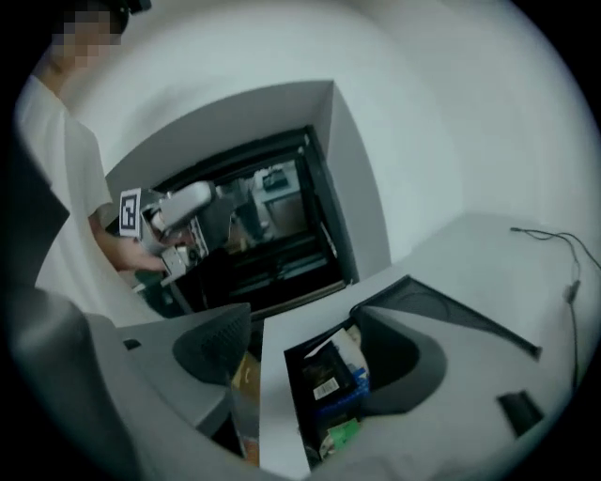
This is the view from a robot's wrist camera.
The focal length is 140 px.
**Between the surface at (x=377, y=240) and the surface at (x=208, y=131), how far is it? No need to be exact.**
67 cm or so.

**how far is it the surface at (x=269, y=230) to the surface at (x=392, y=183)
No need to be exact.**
Around 123 cm.

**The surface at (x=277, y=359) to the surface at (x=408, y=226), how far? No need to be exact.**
approx 49 cm

